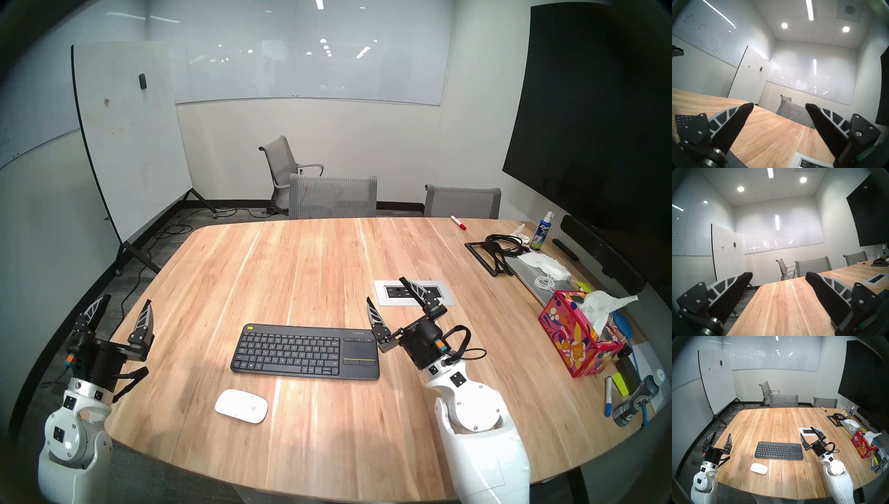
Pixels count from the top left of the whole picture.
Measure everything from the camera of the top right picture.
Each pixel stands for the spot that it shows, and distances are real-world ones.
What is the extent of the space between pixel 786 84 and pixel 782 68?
66.8cm

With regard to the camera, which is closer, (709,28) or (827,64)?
(709,28)

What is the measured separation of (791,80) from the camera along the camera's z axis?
284.1 centimetres

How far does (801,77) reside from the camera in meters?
2.726

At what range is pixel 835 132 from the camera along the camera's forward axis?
0.058 m

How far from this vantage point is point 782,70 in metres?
3.062

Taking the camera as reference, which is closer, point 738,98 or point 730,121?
point 730,121

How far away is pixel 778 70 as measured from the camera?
3.133 metres

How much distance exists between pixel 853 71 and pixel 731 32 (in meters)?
3.488

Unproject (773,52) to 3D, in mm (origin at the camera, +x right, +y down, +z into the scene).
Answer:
(-241, -1238, 3455)

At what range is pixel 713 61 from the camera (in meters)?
1.617

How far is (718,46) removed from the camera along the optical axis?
5.305ft

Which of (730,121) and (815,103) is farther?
(815,103)

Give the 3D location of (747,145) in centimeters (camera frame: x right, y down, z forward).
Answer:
(-11.7, 23.8, 27.0)

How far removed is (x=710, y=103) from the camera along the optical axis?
0.503 meters

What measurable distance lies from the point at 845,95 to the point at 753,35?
3211 millimetres

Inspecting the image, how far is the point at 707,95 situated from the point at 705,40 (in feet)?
4.828
